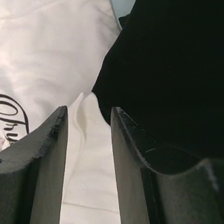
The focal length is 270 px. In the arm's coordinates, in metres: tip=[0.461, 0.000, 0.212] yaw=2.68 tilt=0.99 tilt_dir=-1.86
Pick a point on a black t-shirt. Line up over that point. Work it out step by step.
Black t-shirt: pixel (210, 52)
Where the gripper would land: (127, 106)
Offset right in the picture ≈ 0.077 m
Offset up in the picture ≈ 0.043 m
Picture right, in the arm's axes = (cos(yaw), sin(yaw)) = (cos(2.68), sin(2.68)) = (-0.895, 0.445)
Picture up, in the arm's axes = (-sin(yaw), cos(yaw)) = (-0.445, -0.895)
Move = offset right · picture right + offset up · picture up = 0.077 · (-0.895, 0.445) + 0.043 · (-0.445, -0.895) = (-0.088, -0.004) m
Goal = tip + move = (0.461, 0.000) + (-0.088, -0.004) = (0.373, -0.004) m
Length of the move = √((-0.088)² + (-0.004)²) = 0.088 m
Already lined up (within 0.02 m)? 0.088 ≥ 0.02, so no
